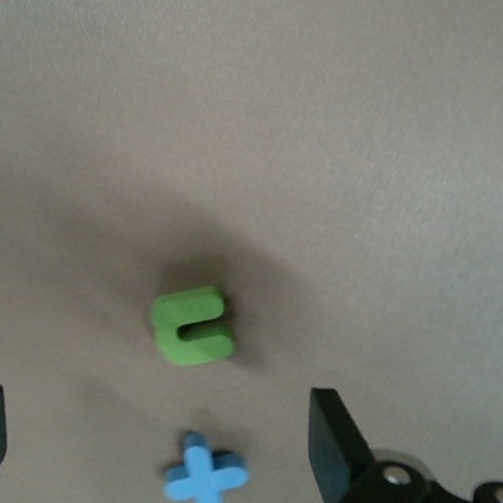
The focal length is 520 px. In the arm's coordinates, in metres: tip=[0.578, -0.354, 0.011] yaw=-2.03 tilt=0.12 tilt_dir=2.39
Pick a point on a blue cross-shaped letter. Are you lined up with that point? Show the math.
Blue cross-shaped letter: at (206, 476)
Where the gripper would land: (162, 388)
Error right in the picture ≈ 0.015 m
Error up in the picture ≈ -0.030 m
Picture right, in the arm's axes = (cos(yaw), sin(yaw)) = (cos(-2.03), sin(-2.03)) = (-0.443, -0.896)
Picture up, in the arm's axes = (-sin(yaw), cos(yaw)) = (0.896, -0.443)
Move = error right × picture right + error up × picture up = 0.015 × (-0.443, -0.896) + (-0.030) × (0.896, -0.443) = (-0.034, 0.000) m
Target = tip + move = (0.578, -0.354) + (-0.034, 0.000) = (0.544, -0.354) m
Length of the move = √((-0.034)² + 0.000²) = 0.034 m
Lined up (within 0.02 m)? 0.034 ≥ 0.02, so no
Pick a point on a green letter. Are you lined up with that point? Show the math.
Green letter: at (171, 334)
Where the gripper would land: (162, 388)
Error right in the picture ≈ 0.005 m
Error up in the picture ≈ 0.025 m
Picture right, in the arm's axes = (cos(yaw), sin(yaw)) = (cos(-2.03), sin(-2.03)) = (-0.443, -0.896)
Picture up, in the arm's axes = (-sin(yaw), cos(yaw)) = (0.896, -0.443)
Move = error right × picture right + error up × picture up = 0.005 × (-0.443, -0.896) + 0.025 × (0.896, -0.443) = (0.020, -0.016) m
Target = tip + move = (0.578, -0.354) + (0.020, -0.016) = (0.598, -0.370) m
Length of the move = √(0.020² + (-0.016)²) = 0.026 m
Lined up (within 0.02 m)? 0.026 ≥ 0.02, so no
